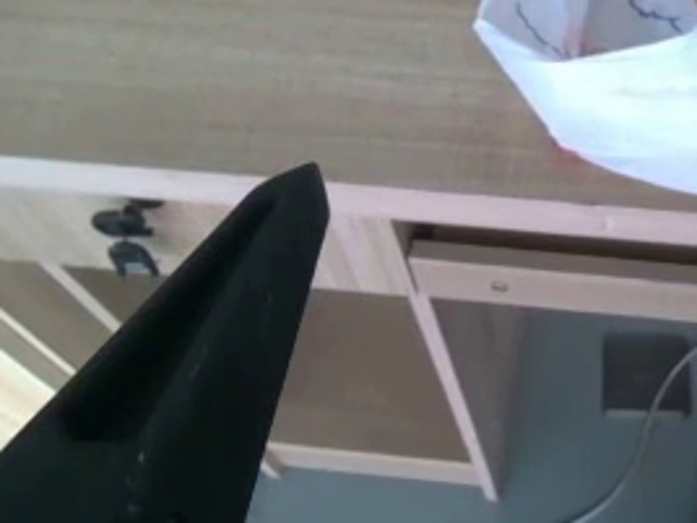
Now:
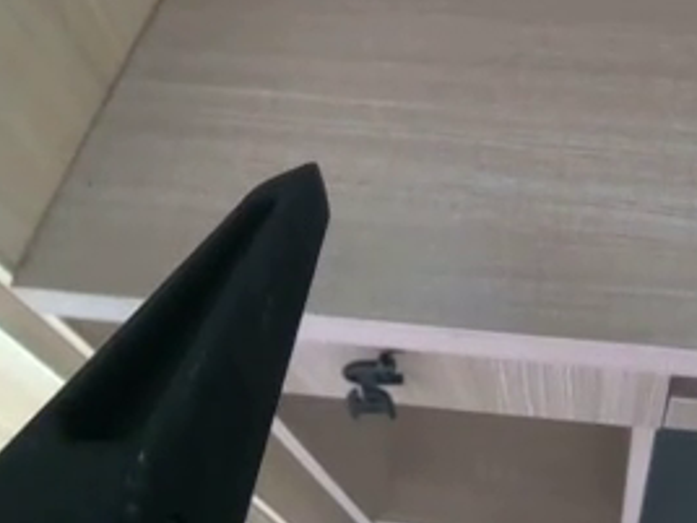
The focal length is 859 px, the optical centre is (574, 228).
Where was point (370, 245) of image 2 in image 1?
[109, 105]
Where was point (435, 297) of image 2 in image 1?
[157, 145]
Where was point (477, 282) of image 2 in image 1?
[196, 133]
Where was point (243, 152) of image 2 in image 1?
[12, 30]
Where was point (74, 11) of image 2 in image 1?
out of view
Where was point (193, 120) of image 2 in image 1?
out of view
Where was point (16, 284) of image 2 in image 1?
out of view
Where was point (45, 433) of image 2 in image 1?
on the gripper
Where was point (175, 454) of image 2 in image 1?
on the gripper
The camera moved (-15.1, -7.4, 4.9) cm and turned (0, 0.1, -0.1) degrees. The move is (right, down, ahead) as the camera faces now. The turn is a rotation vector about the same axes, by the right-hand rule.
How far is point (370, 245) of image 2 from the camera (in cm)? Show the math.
In image 1: (109, 105)
Lens distortion: small
Without the rotation = (109, 105) rotated by (0, -0.1, 0.1) degrees = (107, 104)
Shift in x = 107 - 370 = -263 px
Pixels from centre = 107 - 574 = -467 px
Depth = (focal length × move right - pixels from centre × move ahead) / shift = (859 × (-15.1) - (-467) × 4.9) / (-263) = (-12970.9 - (-2288.3)) / (-263) = -10682.6 / (-263) = 40.6 cm
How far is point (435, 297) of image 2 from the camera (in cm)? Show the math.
In image 1: (157, 145)
Lens distortion: small
Without the rotation = (157, 145) rotated by (0, -0.1, 0.1) degrees = (155, 144)
Shift in x = 155 - 435 = -280 px
Pixels from centre = 155 - 574 = -419 px
Depth = (focal length × move right - pixels from centre × move ahead) / shift = (859 × (-15.1) - (-419) × 4.9) / (-280) = (-12970.9 - (-2053.1)) / (-280) = -10917.8 / (-280) = 39.0 cm
